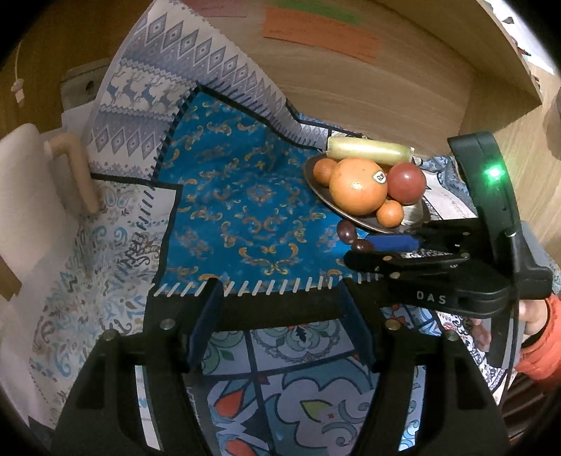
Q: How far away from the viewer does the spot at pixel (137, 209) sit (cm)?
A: Roughly 19.2 cm
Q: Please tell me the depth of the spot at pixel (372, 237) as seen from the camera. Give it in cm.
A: Roughly 19.8 cm
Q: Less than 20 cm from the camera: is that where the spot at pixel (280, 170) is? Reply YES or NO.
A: NO
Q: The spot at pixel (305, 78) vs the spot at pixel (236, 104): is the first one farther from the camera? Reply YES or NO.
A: YES
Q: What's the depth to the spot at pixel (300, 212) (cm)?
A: Roughly 23.6 cm
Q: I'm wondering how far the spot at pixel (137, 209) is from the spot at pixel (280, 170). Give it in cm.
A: Roughly 20.1 cm
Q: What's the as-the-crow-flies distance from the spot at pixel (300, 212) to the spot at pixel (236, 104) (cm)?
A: Roughly 13.9 cm
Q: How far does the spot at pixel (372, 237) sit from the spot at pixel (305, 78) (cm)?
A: Roughly 27.6 cm
